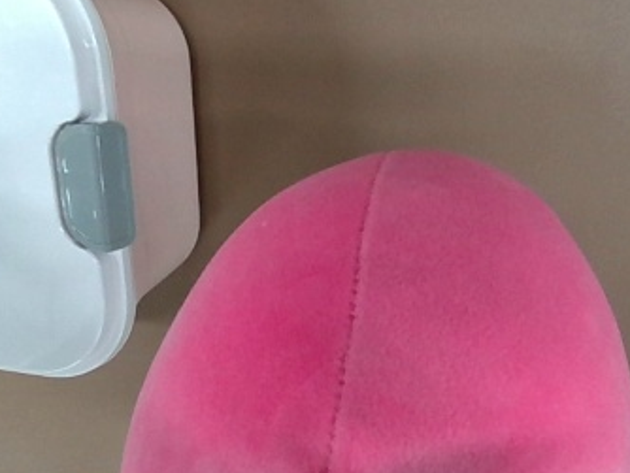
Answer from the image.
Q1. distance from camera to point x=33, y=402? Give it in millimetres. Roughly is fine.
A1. 656 mm

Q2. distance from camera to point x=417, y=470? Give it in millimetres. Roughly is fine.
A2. 153 mm

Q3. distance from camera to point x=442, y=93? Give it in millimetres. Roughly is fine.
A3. 459 mm

